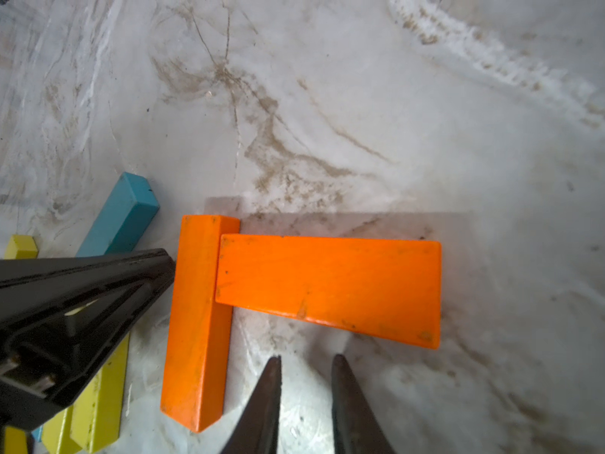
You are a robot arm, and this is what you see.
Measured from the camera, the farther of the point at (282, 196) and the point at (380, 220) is the point at (282, 196).
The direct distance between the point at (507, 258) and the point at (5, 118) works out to 60.0 cm.
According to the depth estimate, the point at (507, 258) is 7.6 cm from the camera.
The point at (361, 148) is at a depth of 10.3 cm.
